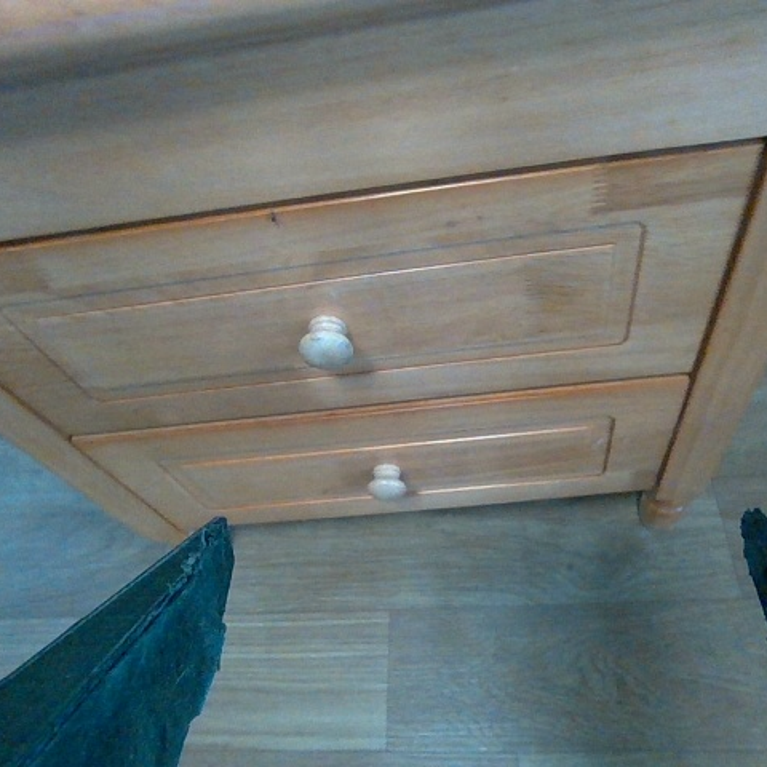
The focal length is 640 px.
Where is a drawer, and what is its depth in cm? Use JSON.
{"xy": [576, 440], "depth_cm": 41.4}
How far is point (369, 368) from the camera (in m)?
0.34
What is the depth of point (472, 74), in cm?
20.6
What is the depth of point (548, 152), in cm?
23.3
